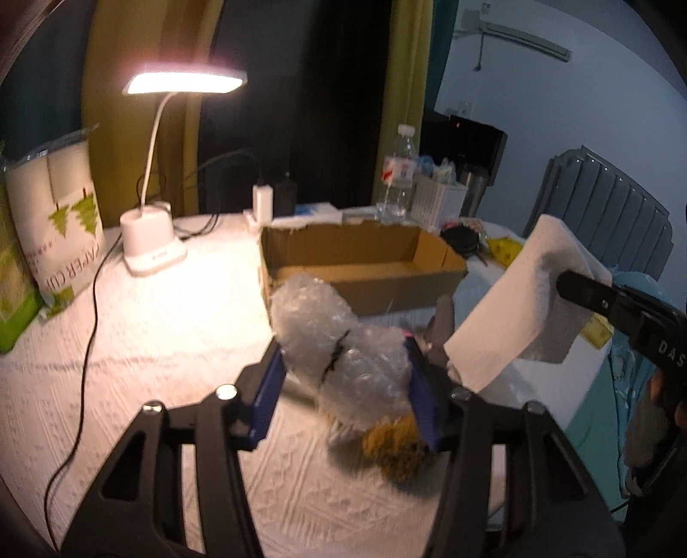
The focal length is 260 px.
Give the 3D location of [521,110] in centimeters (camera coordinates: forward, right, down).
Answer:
(141.6, 143.6, -133.5)

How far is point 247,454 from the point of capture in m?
0.165

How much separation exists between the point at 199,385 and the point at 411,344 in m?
0.204

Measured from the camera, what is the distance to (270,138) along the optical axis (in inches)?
32.19

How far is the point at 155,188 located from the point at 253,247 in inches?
12.12

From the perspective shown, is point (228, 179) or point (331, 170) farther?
point (331, 170)

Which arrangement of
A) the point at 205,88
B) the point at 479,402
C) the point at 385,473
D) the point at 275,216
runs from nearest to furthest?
the point at 479,402 < the point at 385,473 < the point at 205,88 < the point at 275,216

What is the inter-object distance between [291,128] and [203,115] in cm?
35.5

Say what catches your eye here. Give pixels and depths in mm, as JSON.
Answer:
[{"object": "lit desk lamp", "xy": [150, 248], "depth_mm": 332}, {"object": "open cardboard box", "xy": [364, 262], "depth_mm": 419}, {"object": "brown teddy bear", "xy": [395, 447], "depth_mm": 161}]

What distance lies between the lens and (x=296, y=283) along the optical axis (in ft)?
0.357

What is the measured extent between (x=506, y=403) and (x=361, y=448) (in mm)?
177

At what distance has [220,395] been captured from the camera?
0.234ft

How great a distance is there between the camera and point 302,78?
763 mm

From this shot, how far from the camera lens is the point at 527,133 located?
1471 millimetres

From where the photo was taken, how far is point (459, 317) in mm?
348

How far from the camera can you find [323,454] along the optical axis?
179mm

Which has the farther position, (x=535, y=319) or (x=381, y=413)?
(x=535, y=319)

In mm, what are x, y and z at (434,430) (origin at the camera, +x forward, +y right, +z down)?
(63, 27, 44)
